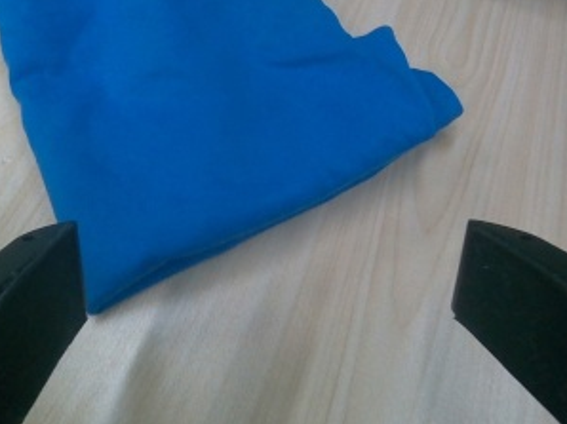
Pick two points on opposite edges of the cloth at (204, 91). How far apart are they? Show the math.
Physical span ≈ 15.1 cm
Opposite edges: (34, 151), (388, 27)
Span in the image = sqrt((388 - 34)^2 + (151 - 27)^2) = 375 px
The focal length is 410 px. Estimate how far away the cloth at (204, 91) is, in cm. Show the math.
Depth = focal length * physical span / span in the image = 410 * 15.1 / 375 = 16.5 cm
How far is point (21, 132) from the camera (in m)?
0.172
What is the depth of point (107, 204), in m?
0.142
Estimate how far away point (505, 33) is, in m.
0.214
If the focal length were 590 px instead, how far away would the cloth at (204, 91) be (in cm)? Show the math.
Depth = focal length * physical span / span in the image = 590 * 15.1 / 375 = 23.8 cm
